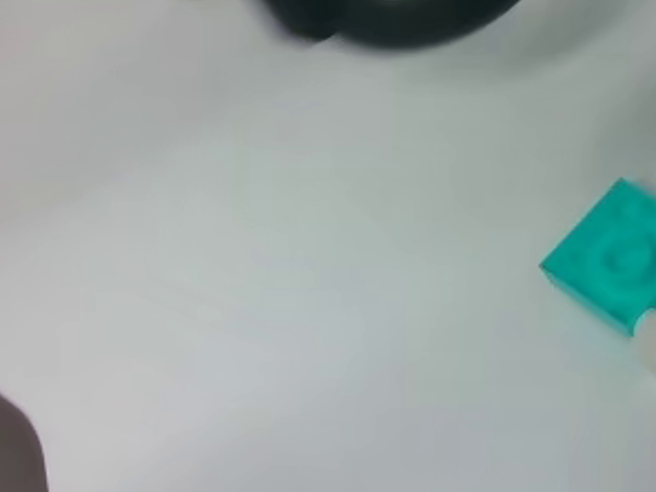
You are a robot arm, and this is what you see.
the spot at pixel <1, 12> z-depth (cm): 55.2
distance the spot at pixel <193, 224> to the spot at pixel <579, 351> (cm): 14.7
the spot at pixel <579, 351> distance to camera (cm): 33.4
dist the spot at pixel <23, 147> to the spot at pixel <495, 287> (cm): 21.3
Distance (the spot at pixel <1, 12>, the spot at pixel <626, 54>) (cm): 27.9
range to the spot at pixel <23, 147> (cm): 49.7
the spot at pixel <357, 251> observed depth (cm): 38.9
